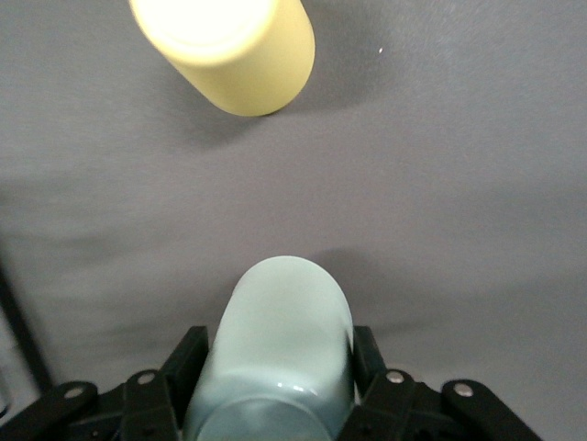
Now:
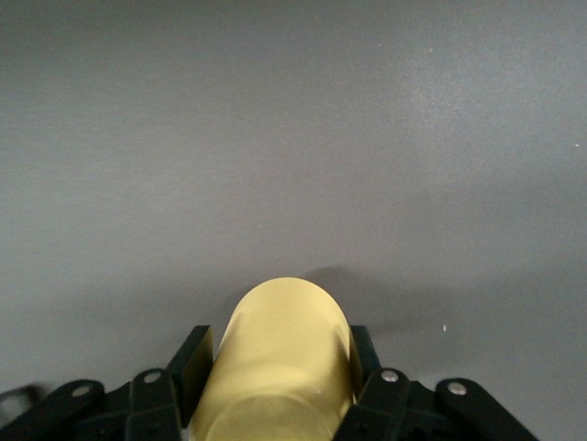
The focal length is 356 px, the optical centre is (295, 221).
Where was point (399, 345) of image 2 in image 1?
[331, 76]
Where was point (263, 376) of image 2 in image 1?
moved
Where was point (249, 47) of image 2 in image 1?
out of view
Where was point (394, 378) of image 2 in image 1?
on the gripper
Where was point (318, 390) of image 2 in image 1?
moved
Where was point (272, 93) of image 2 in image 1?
out of view
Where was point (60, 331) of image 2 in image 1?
out of view
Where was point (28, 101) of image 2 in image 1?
out of view
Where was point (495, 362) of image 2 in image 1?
[442, 94]
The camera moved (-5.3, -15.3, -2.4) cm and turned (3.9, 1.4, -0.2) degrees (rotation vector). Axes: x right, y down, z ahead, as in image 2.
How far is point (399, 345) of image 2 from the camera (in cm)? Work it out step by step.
Match in image 1: (331, 76)
Lens distortion: small
Without the rotation = (331, 76) rotated by (-3.9, -1.4, 0.2) degrees = (322, 104)
Parallax in y = 104 - 345 = -241 px
Pixels from centre = 104 - 221 = -117 px
Depth = (focal length * move down - pixels from centre * move ahead) / parallax = (356 * (-15.3) - (-117) * (-2.4)) / (-241) = (-5446.8 - 280.8) / (-241) = -5727.6 / (-241) = 23.8 cm
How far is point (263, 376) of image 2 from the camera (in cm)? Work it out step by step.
Match in image 1: it moved, so can't triangulate
Depth ~ 11.5 cm
